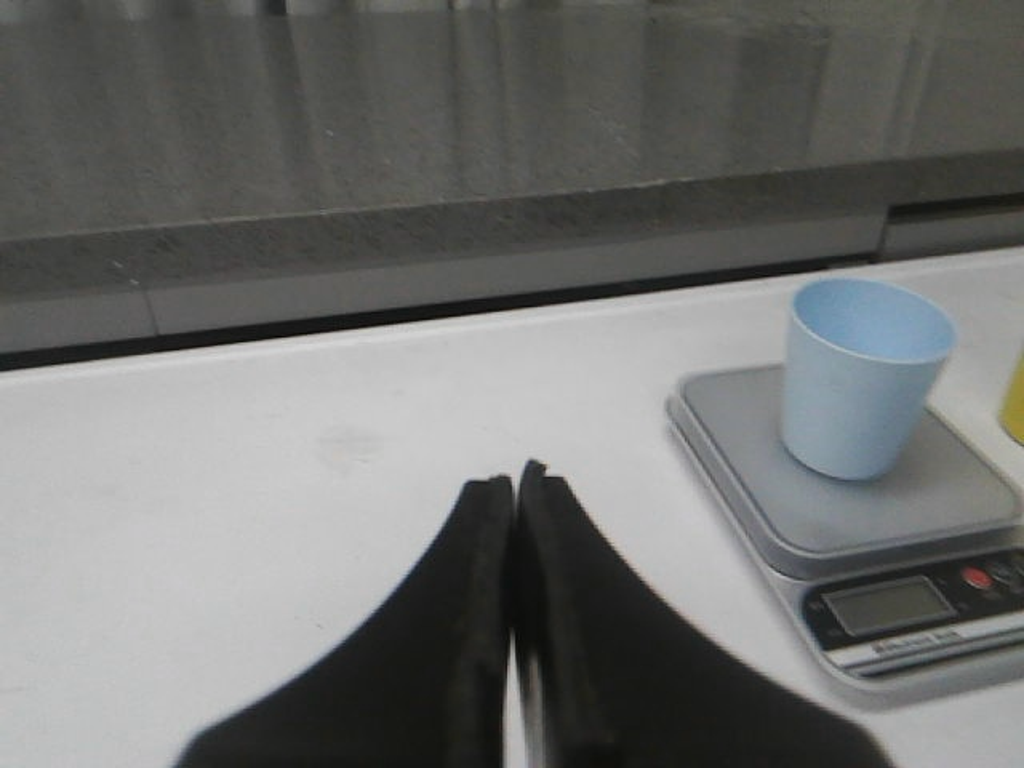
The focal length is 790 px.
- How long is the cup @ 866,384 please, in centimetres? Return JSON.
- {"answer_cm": 10}
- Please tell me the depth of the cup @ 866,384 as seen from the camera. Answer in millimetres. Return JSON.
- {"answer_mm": 359}
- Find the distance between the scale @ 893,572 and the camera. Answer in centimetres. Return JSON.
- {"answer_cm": 38}
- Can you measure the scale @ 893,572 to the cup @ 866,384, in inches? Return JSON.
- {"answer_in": 4}
